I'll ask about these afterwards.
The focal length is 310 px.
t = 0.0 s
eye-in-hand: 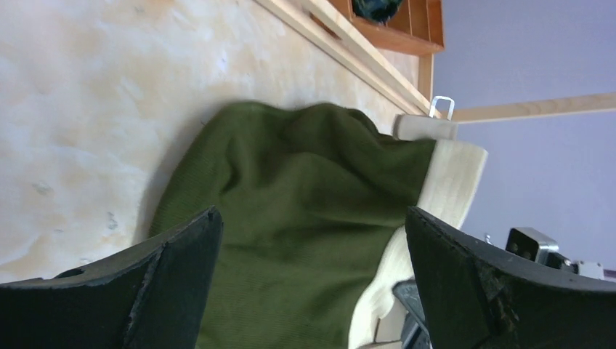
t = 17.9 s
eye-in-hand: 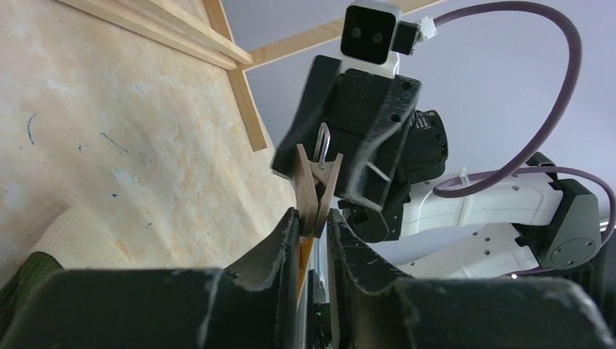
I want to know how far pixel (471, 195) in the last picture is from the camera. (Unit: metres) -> 0.350
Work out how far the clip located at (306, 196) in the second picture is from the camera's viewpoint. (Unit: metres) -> 0.141
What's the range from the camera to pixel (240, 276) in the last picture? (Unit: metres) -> 0.071
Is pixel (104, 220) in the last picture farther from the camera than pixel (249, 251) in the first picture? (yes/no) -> no
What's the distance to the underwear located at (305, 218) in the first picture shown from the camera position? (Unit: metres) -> 0.272
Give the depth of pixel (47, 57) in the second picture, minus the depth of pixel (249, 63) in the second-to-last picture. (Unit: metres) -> -0.087
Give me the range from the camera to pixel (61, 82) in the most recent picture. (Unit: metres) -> 0.190
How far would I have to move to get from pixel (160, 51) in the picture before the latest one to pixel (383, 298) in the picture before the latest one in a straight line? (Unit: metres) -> 0.276
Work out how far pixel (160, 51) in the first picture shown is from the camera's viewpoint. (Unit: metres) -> 0.211
